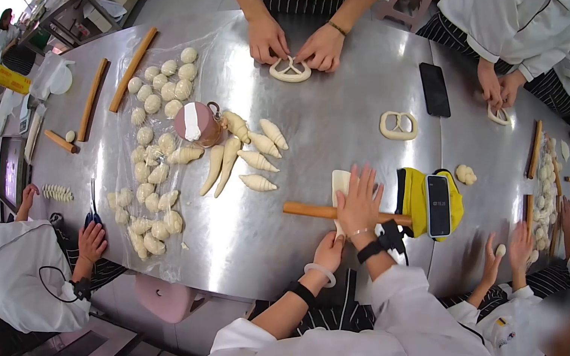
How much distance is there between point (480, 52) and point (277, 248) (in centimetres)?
76.2

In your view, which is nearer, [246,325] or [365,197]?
[246,325]

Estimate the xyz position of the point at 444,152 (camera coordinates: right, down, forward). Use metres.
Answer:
(0.433, -0.071, 0.519)

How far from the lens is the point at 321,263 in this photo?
16.33 inches

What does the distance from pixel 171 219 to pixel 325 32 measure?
563mm

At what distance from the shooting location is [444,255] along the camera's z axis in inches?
19.37

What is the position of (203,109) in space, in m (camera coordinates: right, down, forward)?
(-0.164, -0.136, 0.427)

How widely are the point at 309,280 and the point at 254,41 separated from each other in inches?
20.86

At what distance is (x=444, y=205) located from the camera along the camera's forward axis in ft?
1.561

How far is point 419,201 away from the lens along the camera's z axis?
488mm

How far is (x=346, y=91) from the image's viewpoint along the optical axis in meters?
0.519

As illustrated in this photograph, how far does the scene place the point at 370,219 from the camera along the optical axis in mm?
456

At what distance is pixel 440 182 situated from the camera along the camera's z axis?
488 mm

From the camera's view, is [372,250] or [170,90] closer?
[372,250]

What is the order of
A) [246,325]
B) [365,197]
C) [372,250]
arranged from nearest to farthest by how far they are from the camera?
[246,325]
[372,250]
[365,197]

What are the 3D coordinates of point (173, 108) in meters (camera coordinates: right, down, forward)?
(-0.278, -0.171, 0.507)

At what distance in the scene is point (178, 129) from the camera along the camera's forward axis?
42.4 cm

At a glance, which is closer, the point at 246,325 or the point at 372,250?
the point at 246,325

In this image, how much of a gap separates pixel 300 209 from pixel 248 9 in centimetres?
48.5

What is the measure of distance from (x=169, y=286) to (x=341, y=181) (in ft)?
2.620

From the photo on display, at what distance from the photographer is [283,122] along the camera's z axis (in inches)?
20.85

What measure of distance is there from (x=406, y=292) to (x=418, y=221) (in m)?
0.213

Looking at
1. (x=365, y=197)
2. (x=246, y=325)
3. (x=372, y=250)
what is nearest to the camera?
(x=246, y=325)
